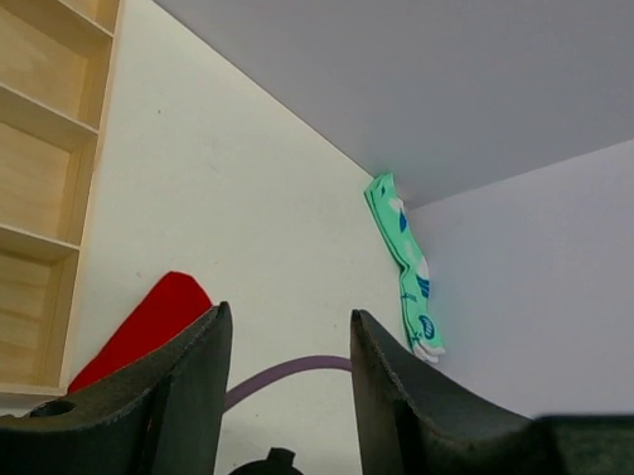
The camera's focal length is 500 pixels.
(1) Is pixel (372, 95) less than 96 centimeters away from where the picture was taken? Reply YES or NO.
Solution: YES
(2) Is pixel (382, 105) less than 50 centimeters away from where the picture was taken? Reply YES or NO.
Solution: NO
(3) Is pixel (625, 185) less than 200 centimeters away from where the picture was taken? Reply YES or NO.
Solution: YES
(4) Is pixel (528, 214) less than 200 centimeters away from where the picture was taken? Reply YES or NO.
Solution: YES
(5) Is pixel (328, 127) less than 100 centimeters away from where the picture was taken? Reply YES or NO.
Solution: YES
